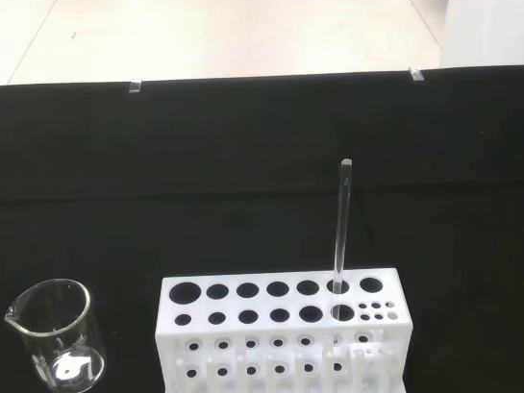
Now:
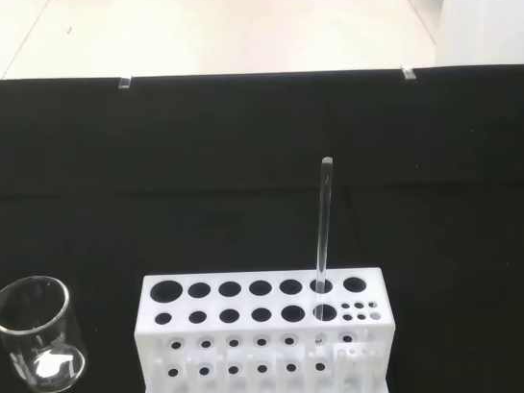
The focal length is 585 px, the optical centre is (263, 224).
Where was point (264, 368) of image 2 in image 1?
[282, 368]
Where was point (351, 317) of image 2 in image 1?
[368, 317]
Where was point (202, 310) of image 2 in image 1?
[221, 311]
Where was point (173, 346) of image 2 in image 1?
[191, 347]
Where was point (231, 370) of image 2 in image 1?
[249, 370]
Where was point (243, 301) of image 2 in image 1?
[261, 302]
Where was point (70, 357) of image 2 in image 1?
[89, 359]
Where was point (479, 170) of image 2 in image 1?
[489, 171]
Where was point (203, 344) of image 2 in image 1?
[220, 345]
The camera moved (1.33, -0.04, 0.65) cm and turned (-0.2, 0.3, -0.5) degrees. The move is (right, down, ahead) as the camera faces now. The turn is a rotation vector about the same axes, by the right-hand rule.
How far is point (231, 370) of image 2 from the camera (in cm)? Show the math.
Match in image 1: (249, 370)
Lens distortion: small
Corrected for the turn = (249, 370) rotated by (0.2, -0.3, 0.5) degrees = (245, 368)
Parallax in x = 245 - 231 = 14 px
Pixels from centre = 245 - 263 = -18 px
Depth = (focal length * move right - pixels from centre * move ahead) / parallax = (585 * 1.33 - (-18) * 0.65) / 14 = (778.05 - (-11.7)) / 14 = 789.75 / 14 = 56.4 cm
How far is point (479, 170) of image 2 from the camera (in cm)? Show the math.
Match in image 1: (489, 171)
Lens distortion: small
Corrected for the turn = (489, 171) rotated by (0.2, -0.3, 0.5) degrees = (486, 171)
Parallax in x = 486 - 479 = 7 px, too small to triangulate
Estimated depth ~ 83.4 cm
